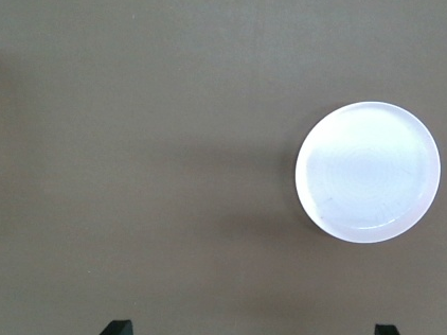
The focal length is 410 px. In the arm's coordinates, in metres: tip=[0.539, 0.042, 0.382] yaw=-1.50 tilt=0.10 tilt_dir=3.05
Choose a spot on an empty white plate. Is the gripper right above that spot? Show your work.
Empty white plate: pixel (366, 172)
Where the gripper would land: (277, 167)
Gap right in the image ≈ 0.117 m
Gap up in the image ≈ -0.006 m
Image right, in the arm's axes = (cos(yaw), sin(yaw)) = (cos(-1.50), sin(-1.50)) = (0.071, -0.997)
Image up, in the arm's axes = (-sin(yaw), cos(yaw)) = (0.997, 0.071)
Move = gap right · image right + gap up · image up = 0.117 · (0.071, -0.997) + (-0.006) · (0.997, 0.071) = (0.002, -0.117) m
New position = tip + move = (0.539, 0.042) + (0.002, -0.117) = (0.541, -0.075) m
Length of the move = √(0.002² + (-0.117)²) = 0.117 m
Lined up (within 0.02 m)? 0.117 ≥ 0.02, so no
